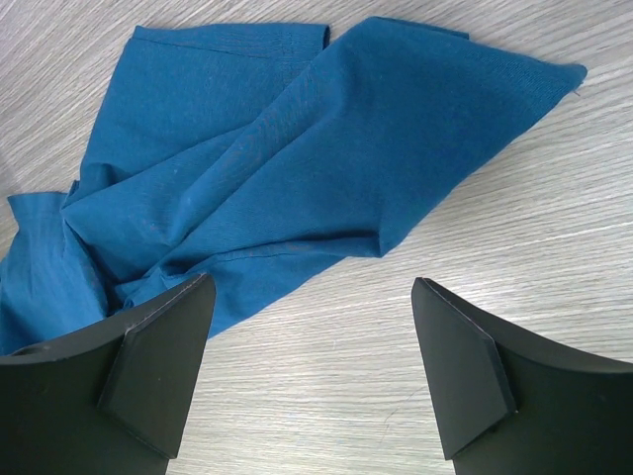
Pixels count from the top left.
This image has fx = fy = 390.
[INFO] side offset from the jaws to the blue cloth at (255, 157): left by 3.2 centimeters
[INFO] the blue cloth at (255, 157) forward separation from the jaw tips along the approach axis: 9.0 centimeters
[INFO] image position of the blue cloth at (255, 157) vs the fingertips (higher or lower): higher
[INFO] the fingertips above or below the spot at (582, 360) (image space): above
